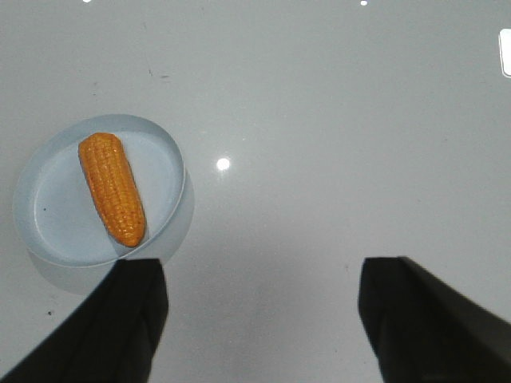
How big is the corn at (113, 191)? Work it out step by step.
Actual size: about 13.0 cm
Endpoints: (94, 133), (132, 246)
Size in the image = sqrt((132 - 94)^2 + (246 - 133)^2) = 119 px
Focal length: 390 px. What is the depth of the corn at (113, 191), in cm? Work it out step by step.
Distance from the camera = focal length * actual size / size in the image = 390 * 13.0 / 119 = 42.6 cm
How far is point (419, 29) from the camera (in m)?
0.522
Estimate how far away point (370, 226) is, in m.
0.397
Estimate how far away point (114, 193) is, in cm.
39.4
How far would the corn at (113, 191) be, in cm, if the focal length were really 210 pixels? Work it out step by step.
Distance from the camera = focal length * actual size / size in the image = 210 * 13.0 / 119 = 22.9 cm
